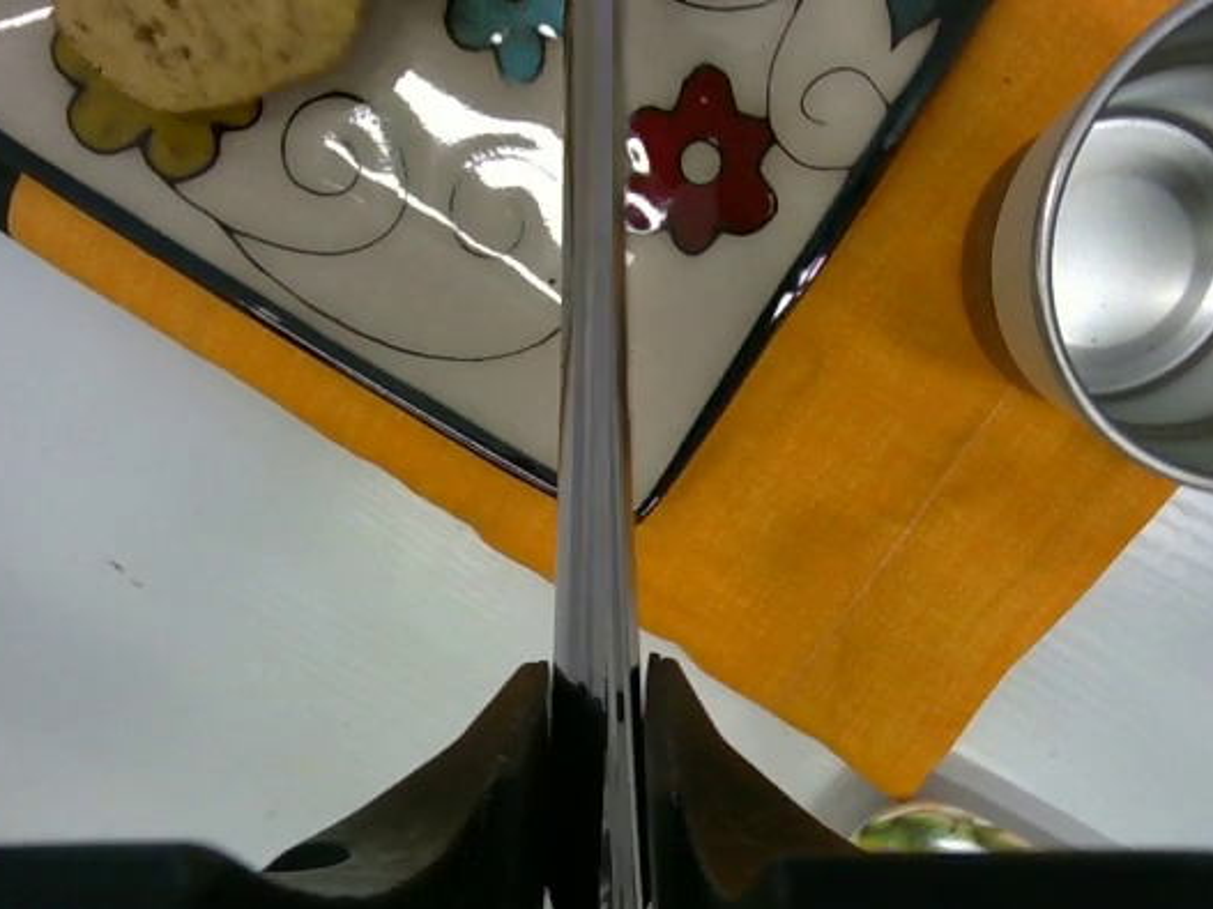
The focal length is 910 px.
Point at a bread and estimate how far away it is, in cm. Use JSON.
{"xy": [178, 56], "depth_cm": 19.2}
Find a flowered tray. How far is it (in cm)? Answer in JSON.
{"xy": [371, 208], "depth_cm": 21.3}
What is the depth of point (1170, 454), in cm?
16.0
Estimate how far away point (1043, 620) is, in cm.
22.9
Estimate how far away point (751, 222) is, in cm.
20.1
